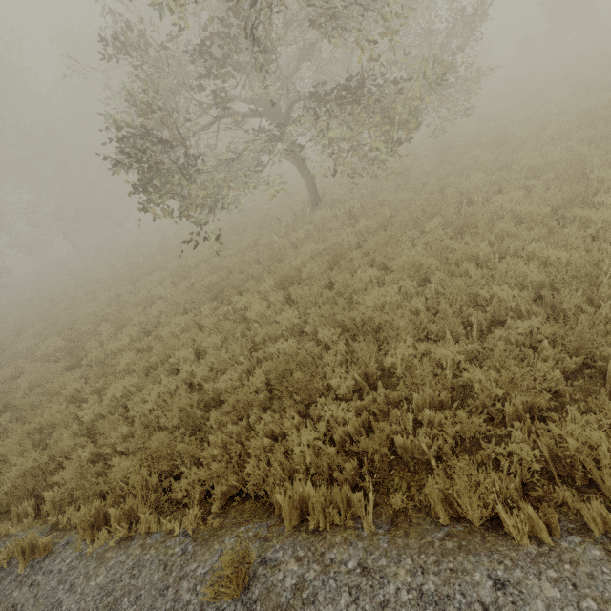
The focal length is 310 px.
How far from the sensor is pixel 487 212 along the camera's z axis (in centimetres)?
709

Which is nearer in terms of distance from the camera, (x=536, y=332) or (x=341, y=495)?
(x=341, y=495)

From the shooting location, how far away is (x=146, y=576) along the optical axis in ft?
10.5

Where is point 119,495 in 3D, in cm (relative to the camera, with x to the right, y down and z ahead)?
(-283, 291, 466)

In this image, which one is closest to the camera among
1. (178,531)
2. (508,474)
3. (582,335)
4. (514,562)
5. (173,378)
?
(514,562)

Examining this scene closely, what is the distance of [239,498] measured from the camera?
4.05 metres

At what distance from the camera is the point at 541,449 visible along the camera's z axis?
2982 mm

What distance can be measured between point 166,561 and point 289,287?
6331 millimetres

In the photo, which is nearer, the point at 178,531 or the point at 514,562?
the point at 514,562

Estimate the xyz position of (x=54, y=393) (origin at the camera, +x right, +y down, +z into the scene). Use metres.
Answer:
(-6.41, 2.26, 7.82)

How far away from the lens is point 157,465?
4.48 metres

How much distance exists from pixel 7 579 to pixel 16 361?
10.3m

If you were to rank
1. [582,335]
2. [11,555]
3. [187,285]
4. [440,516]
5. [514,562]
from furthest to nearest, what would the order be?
[187,285]
[11,555]
[582,335]
[440,516]
[514,562]

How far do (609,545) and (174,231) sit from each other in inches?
924

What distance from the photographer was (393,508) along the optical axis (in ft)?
10.7

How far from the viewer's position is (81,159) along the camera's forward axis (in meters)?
29.6

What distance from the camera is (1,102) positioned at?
25.9m

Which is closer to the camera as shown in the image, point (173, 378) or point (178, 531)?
point (178, 531)

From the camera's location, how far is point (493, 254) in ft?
20.0

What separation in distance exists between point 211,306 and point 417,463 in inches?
271

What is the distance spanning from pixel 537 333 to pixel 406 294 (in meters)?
2.59
